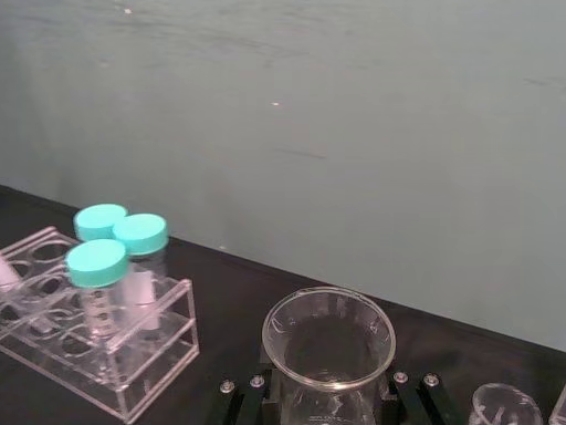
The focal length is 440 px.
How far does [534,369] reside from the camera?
1.151 feet

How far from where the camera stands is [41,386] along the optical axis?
338 mm

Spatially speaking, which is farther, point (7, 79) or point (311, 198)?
point (7, 79)

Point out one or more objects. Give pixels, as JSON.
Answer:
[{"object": "beaker", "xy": [505, 418]}]

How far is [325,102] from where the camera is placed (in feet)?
2.44

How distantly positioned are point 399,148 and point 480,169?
0.13 metres

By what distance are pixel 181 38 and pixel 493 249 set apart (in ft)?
2.24

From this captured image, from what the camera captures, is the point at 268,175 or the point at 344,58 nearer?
the point at 344,58

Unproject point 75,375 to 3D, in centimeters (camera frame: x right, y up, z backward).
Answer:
(-15.8, -12.5, -34.5)

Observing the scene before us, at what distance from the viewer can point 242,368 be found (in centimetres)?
35.5

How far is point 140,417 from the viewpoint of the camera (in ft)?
1.04

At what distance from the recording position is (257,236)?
966 millimetres

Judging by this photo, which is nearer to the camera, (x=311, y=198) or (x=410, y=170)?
(x=410, y=170)

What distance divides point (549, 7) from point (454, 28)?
0.12 meters

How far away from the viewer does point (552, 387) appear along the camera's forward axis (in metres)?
0.34

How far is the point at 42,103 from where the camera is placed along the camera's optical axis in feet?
3.49

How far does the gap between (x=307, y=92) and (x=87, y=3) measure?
0.49 m

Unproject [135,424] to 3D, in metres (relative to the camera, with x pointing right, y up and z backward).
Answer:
(-0.102, -0.147, -0.313)
